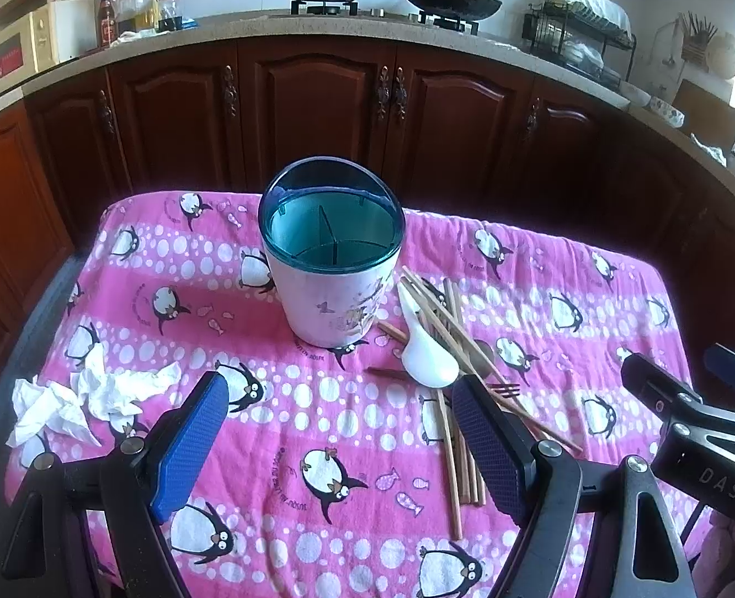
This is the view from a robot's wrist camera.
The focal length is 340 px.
### Is the distance from the camera to the metal fork at (502,390) smaller than the distance from the camera to pixel (92,398)?
no

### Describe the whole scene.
This is a kitchen with dark reddish-brown cabinets, and a table in front of them is covered by a pink cloth printed with penguins. A white container with a teal divided inside stands on the cloth, with chopsticks and other utensils piled beside it and crumpled white tissues to the left. Black gripper parts with blue pads reach in from the bottom of the view.

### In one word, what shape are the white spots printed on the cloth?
Round

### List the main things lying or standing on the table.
A container with a teal inside, a pile of chopsticks, a white spoon, a fork and some crumpled tissues.

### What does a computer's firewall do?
Blocks unwanted network traffic

